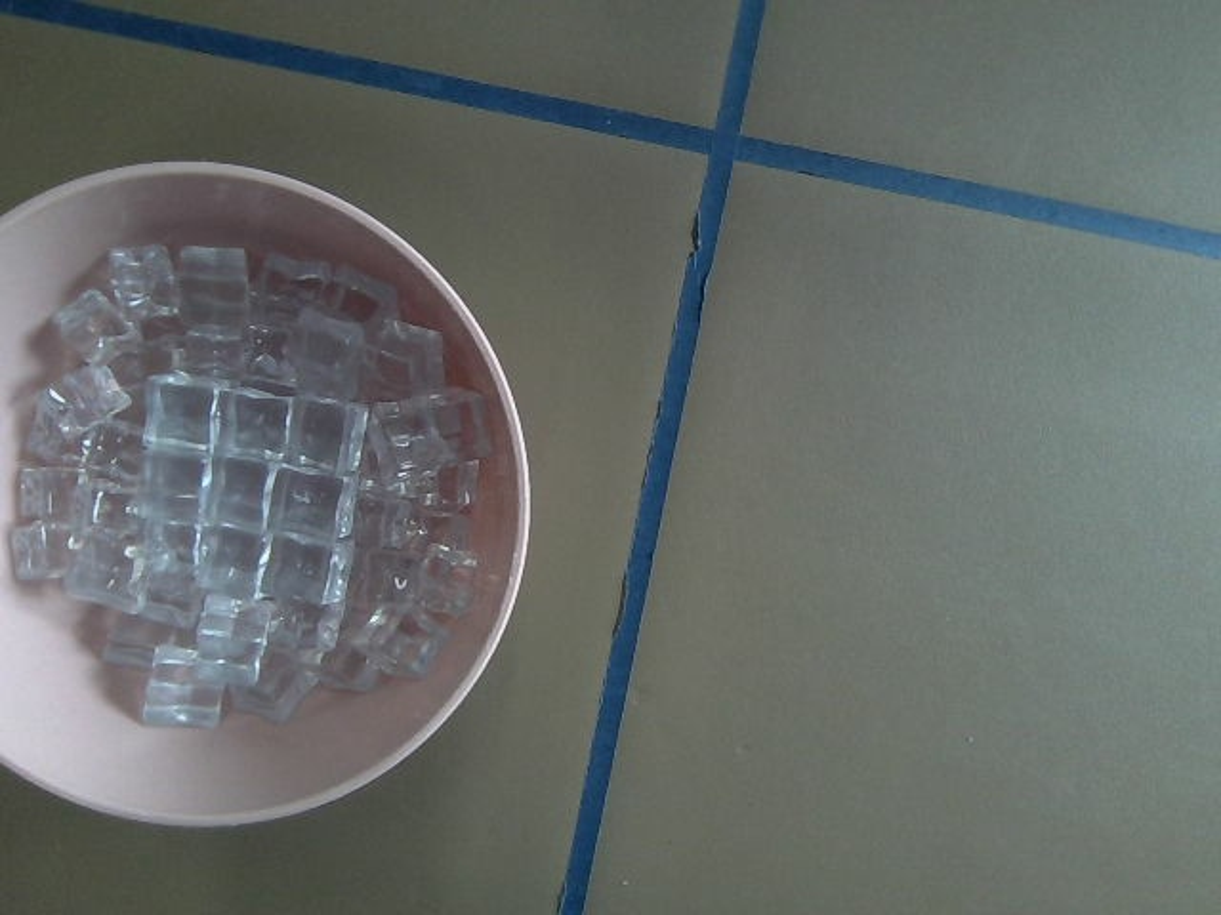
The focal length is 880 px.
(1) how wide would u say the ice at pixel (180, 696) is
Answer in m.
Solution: Looks like 0.026 meters.
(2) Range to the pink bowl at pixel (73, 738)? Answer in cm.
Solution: 28.9 centimeters from the camera.
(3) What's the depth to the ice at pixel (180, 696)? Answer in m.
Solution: Approximately 0.312 meters.
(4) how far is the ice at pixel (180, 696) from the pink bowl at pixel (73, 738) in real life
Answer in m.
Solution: About 0.034 meters apart.
